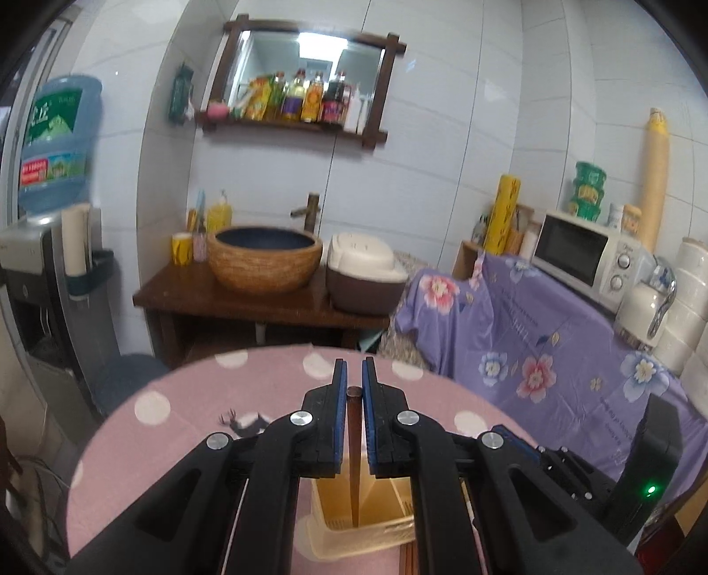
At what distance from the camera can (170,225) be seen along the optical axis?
812 millimetres

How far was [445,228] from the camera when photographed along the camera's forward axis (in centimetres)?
121.4

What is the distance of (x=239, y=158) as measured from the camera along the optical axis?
2.985 feet

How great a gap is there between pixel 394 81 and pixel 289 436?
1.262 metres

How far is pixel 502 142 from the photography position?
106.0cm

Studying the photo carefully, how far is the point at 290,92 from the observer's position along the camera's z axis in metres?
0.774

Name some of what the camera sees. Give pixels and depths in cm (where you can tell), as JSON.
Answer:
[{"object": "purple floral cover", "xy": [531, 336], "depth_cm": 76.1}, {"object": "brown chopstick", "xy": [354, 451]}, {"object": "cream utensil holder", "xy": [336, 538]}, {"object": "woven basin", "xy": [266, 261], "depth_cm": 68.7}, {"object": "rice cooker", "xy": [363, 274], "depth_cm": 69.3}, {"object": "microwave", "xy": [580, 257], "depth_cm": 68.7}]

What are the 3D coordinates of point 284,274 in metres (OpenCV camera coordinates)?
(-0.194, -0.060, 0.736)

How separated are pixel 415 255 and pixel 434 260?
0.348 feet

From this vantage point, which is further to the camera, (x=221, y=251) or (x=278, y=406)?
(x=221, y=251)

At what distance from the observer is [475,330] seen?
34.32 inches

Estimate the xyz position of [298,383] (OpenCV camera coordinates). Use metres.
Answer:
(-0.103, 0.159, 0.475)

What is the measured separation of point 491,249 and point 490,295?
0.704 ft

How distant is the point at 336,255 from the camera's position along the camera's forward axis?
71.1 centimetres

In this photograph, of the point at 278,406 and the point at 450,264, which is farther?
the point at 450,264

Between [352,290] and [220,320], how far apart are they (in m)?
0.635

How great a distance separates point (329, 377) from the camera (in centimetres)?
50.2
